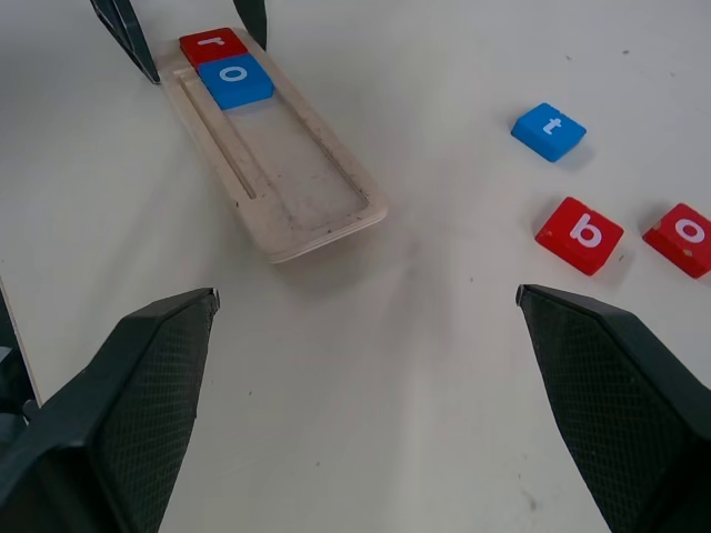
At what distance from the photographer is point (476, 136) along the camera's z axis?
256 millimetres

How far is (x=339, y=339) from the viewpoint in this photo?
7.10 inches

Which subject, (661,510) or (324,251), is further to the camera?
(324,251)

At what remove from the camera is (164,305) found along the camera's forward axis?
0.083 meters

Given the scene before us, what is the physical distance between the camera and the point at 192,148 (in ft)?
0.774

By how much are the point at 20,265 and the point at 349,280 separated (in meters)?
0.145

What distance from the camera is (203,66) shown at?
0.256 m

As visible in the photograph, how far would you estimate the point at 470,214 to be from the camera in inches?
8.72

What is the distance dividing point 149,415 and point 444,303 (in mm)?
145

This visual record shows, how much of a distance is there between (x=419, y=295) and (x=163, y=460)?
0.454 feet

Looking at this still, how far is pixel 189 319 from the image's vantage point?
8.6cm

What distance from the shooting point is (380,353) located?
17.8 centimetres

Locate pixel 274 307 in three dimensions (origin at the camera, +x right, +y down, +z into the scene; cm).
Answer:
(-3.1, 1.8, 18.7)

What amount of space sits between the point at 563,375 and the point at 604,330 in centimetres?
1.6

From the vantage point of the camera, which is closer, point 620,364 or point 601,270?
point 620,364

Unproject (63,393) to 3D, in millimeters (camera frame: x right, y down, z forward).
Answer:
(-39, 18, 60)

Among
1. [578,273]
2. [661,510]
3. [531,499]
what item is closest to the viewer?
[661,510]

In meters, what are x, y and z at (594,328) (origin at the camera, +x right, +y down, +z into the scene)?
(0.042, 0.011, 0.074)

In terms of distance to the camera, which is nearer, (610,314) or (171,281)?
(610,314)

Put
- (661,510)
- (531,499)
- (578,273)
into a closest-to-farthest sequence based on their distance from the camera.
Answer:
(661,510)
(531,499)
(578,273)

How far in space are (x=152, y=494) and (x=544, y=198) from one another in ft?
0.734

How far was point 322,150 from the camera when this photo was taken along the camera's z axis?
0.235 m

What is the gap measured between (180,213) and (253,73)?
10.0 centimetres
